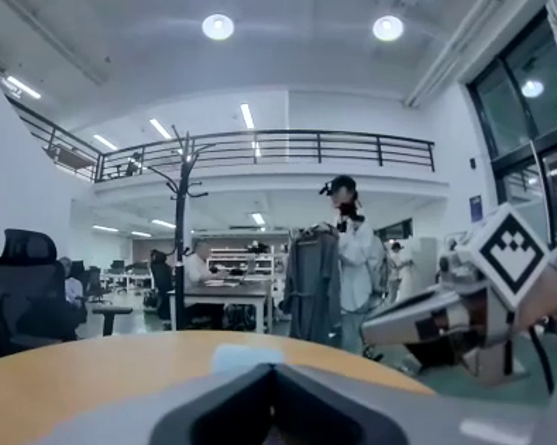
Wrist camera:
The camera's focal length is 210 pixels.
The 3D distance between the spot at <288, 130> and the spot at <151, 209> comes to 11.2 feet.
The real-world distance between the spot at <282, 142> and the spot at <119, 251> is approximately 17.6 feet.
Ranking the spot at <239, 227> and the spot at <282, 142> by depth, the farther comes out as the spot at <239, 227>.
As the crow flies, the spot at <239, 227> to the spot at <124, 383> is 16.4 feet.
